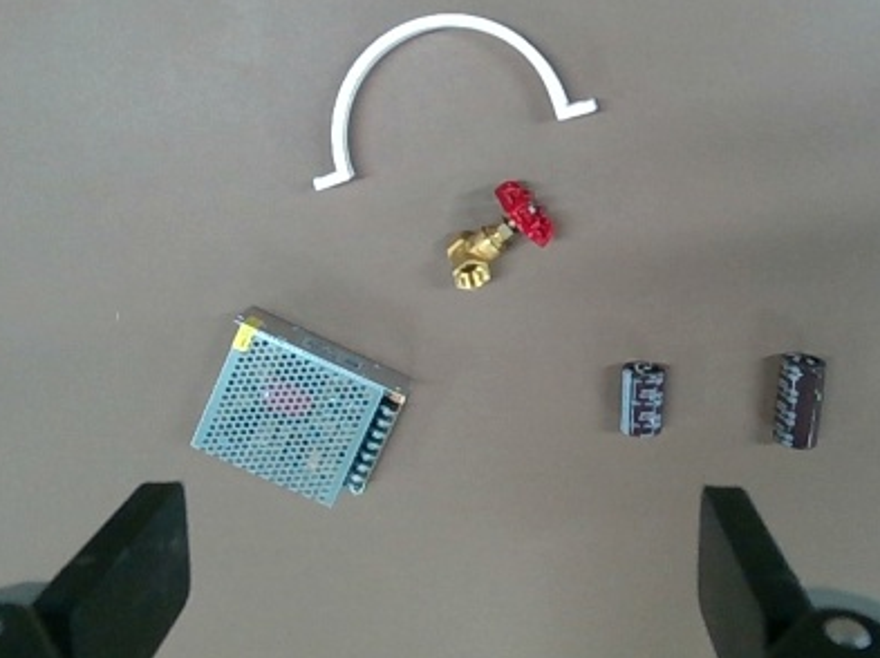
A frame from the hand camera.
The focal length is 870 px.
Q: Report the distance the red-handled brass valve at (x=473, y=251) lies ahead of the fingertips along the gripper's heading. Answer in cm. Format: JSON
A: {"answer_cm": 43.0}
